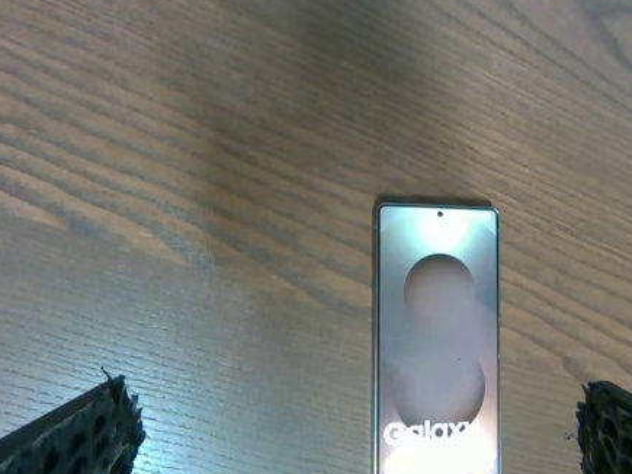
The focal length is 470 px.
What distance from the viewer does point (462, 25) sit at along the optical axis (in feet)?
0.96

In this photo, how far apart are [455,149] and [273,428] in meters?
0.19

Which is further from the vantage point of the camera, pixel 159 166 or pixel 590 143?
pixel 590 143

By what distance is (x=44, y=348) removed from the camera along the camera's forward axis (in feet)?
0.77

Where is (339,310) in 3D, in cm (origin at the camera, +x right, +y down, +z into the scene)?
(1.3, 4.1, 26.4)

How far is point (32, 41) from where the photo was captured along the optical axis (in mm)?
242

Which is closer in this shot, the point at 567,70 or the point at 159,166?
the point at 159,166

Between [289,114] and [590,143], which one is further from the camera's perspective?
[590,143]

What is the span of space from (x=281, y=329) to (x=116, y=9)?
0.615 feet

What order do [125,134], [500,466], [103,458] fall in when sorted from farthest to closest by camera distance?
[500,466] → [125,134] → [103,458]

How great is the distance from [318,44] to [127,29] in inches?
4.00

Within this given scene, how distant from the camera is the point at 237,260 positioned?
10.02 inches

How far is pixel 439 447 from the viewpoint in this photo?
26.1 centimetres

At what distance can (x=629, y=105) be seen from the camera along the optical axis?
0.32 m

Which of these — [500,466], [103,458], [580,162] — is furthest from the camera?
[580,162]

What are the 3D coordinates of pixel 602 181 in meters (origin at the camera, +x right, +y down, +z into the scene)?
(0.194, -0.038, 0.307)

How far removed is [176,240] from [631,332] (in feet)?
0.97

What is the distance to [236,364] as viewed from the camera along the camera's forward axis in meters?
0.25

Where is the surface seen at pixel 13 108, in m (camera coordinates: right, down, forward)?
(-0.146, -0.062, 0.238)

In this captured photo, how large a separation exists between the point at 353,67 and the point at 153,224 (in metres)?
0.14

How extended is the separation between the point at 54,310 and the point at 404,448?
0.641 feet

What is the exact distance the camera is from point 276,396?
0.25m

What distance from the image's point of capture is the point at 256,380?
25.2 centimetres
